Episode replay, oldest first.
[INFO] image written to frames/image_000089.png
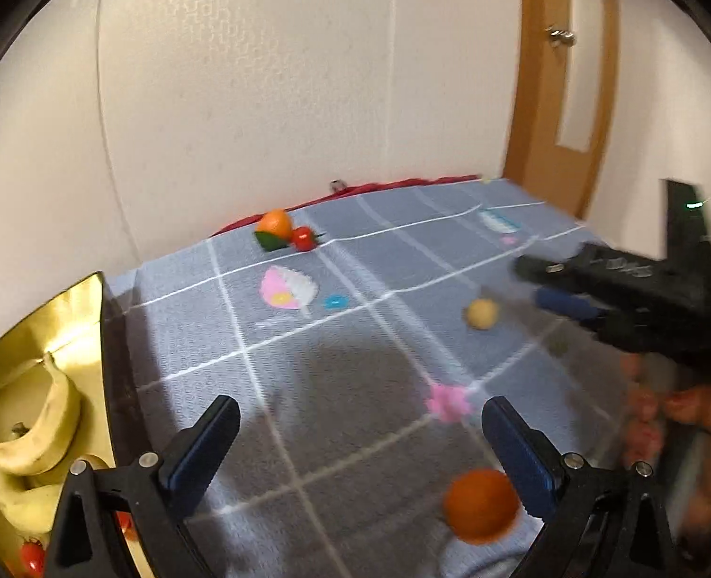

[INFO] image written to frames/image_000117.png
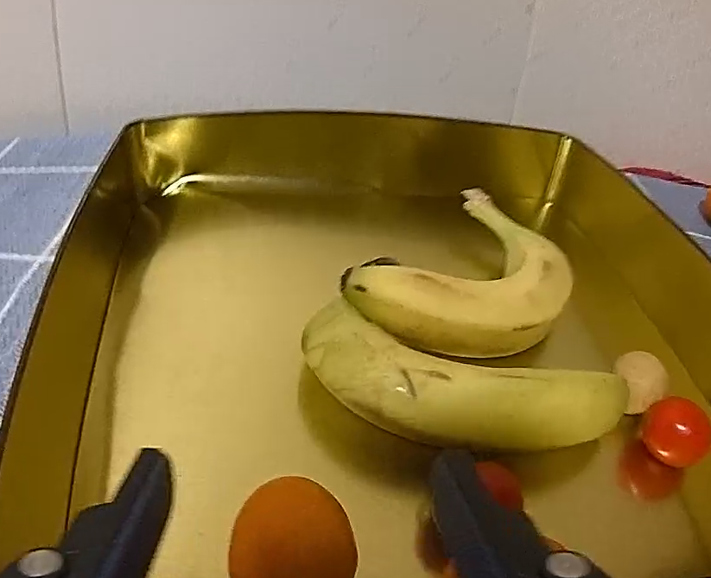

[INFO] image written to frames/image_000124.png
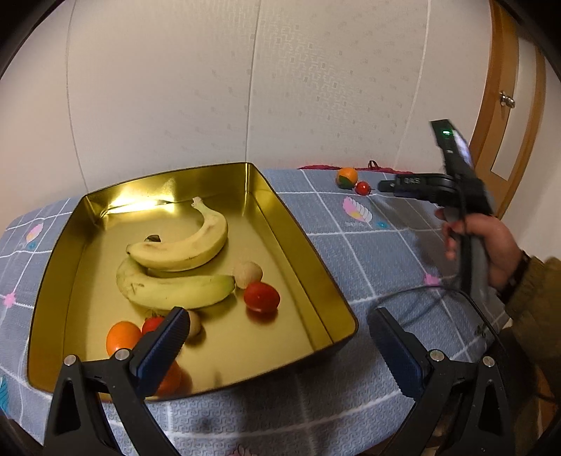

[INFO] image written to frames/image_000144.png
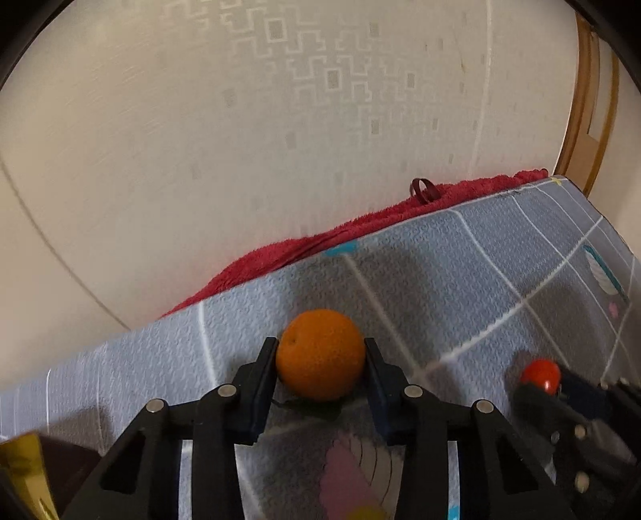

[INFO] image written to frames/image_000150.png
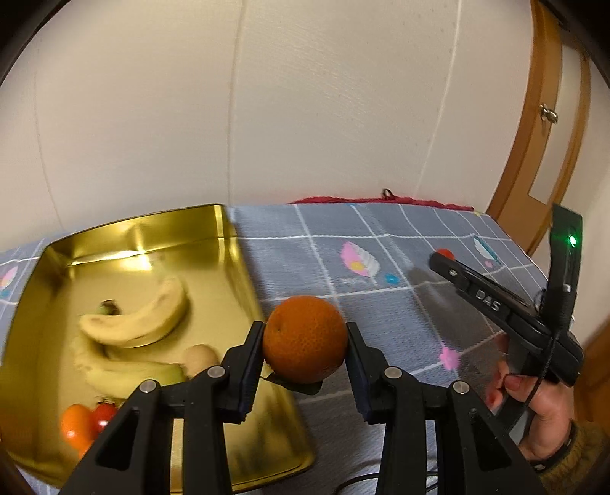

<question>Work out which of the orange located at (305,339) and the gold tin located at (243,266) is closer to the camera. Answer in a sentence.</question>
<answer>Of the orange located at (305,339) and the gold tin located at (243,266), nearest the camera position is the orange.</answer>
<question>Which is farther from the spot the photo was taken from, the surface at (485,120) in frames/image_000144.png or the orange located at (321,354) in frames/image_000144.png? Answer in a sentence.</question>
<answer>Depth comparison of the surface at (485,120) in frames/image_000144.png and the orange located at (321,354) in frames/image_000144.png: the farther is the surface at (485,120) in frames/image_000144.png.</answer>
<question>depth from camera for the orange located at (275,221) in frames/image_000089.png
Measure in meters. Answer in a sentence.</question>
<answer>The photo places the orange located at (275,221) in frames/image_000089.png at a depth of 0.286 m.</answer>
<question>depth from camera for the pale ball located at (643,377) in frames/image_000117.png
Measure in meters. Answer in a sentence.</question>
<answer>Relative to the camera, the pale ball located at (643,377) in frames/image_000117.png sits at a depth of 0.194 m.</answer>
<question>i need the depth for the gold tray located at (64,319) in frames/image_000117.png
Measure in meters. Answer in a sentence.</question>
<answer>The gold tray located at (64,319) in frames/image_000117.png lies at roughly 0.162 m from the camera.</answer>
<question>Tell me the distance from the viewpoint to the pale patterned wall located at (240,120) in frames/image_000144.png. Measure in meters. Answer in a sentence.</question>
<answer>The pale patterned wall located at (240,120) in frames/image_000144.png has a depth from the camera of 0.110 m.</answer>
